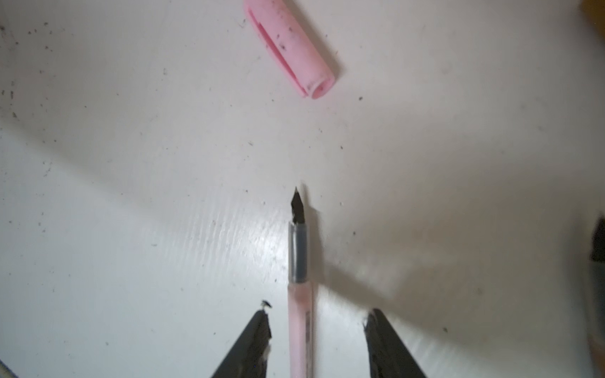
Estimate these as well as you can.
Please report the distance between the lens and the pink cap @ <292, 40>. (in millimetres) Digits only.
98

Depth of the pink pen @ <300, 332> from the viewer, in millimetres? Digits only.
123

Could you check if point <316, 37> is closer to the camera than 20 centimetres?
yes

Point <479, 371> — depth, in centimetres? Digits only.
9.8

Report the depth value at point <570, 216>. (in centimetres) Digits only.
8.1

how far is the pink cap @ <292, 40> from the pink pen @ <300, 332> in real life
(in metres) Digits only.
0.128

